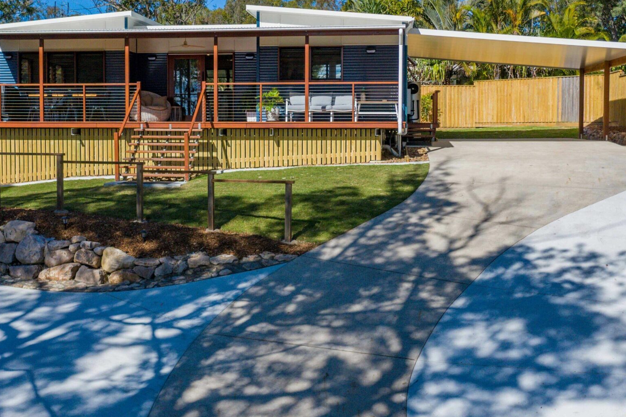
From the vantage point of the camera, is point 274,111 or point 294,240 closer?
point 294,240

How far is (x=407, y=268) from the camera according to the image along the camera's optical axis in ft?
25.2

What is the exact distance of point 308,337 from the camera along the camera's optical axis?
6.07 m

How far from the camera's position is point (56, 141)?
15.4 m

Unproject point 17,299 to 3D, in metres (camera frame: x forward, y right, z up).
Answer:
(7.39, -3.59, -1.10)

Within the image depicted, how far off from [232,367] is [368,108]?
12.0 m

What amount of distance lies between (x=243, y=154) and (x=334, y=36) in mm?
3900

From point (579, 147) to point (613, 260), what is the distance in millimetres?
10063

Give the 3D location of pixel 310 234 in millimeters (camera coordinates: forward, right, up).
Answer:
(9131, -38, -369)

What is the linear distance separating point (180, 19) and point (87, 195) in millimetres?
28167

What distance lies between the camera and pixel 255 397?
5.09 meters

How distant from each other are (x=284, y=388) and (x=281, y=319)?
51.6 inches

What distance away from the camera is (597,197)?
10.4 m

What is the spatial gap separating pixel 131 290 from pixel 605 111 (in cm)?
1663

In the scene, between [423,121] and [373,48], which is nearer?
[373,48]

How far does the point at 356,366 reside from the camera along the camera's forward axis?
5539mm

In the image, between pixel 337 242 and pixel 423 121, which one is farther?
pixel 423 121

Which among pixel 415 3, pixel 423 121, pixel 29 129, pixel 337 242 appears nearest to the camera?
pixel 337 242

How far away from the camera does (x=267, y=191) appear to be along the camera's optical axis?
11759 mm

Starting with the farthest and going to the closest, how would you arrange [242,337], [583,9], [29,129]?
[583,9] → [29,129] → [242,337]

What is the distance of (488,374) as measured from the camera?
5.36 metres

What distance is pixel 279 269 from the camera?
7.90 metres

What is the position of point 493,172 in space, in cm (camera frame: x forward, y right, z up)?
(1281, 372, 75)
